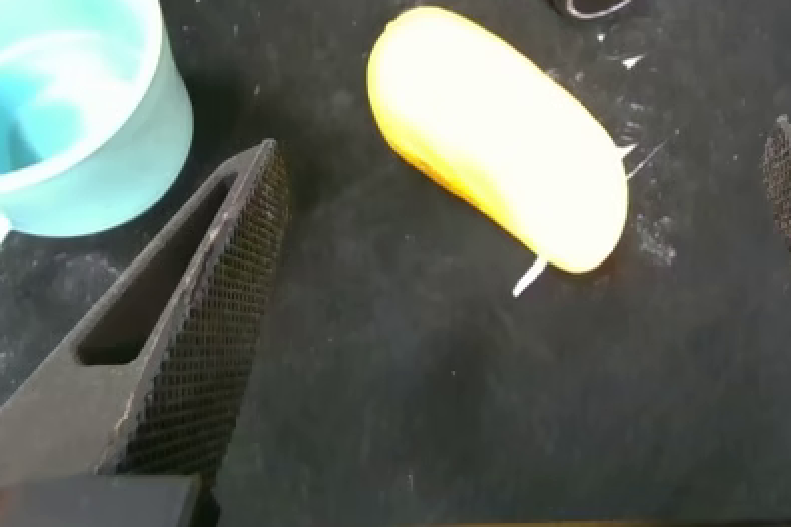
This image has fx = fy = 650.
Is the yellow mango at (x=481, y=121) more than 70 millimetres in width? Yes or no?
No.
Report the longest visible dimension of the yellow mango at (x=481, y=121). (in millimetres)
115 millimetres.
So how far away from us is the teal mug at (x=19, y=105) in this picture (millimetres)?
231 millimetres.
